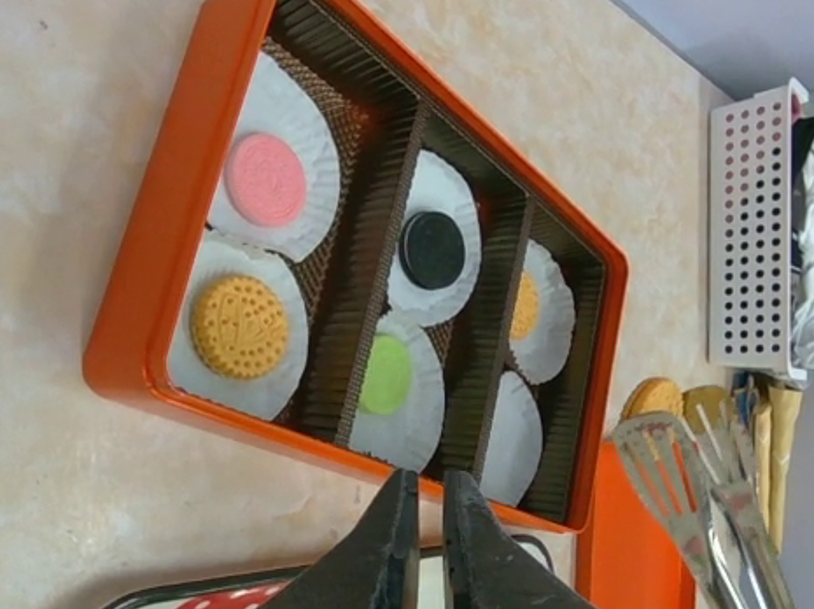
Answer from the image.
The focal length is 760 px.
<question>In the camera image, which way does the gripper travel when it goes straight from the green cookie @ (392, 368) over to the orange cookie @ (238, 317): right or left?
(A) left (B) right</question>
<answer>(A)</answer>
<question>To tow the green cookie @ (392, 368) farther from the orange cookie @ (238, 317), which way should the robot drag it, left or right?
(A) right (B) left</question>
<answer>(A)</answer>
